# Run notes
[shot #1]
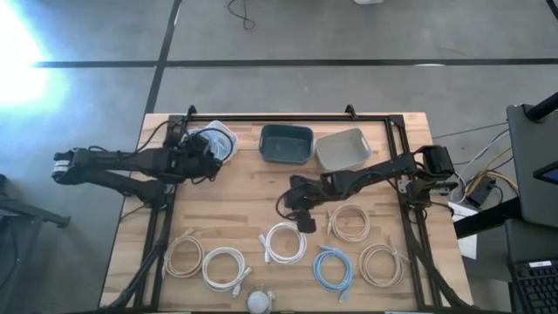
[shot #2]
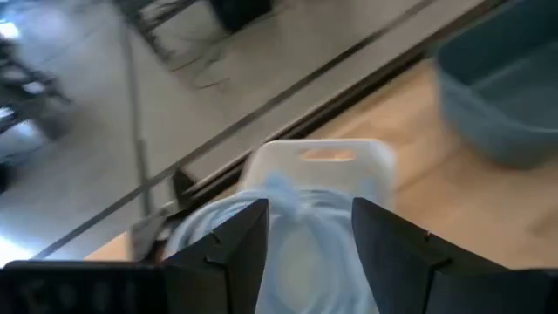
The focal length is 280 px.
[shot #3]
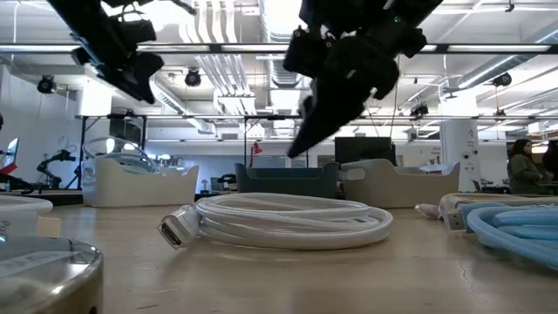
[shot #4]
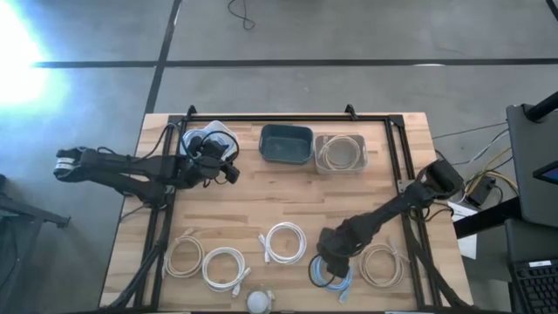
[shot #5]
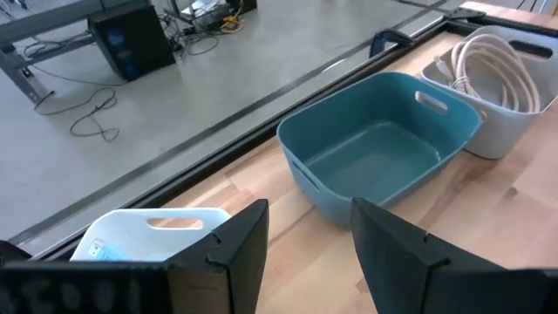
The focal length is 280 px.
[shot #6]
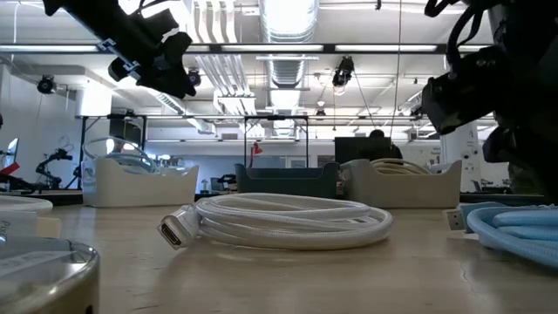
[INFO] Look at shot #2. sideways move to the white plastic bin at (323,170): 3.3 cm right
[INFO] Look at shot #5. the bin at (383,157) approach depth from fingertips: 26.1 cm
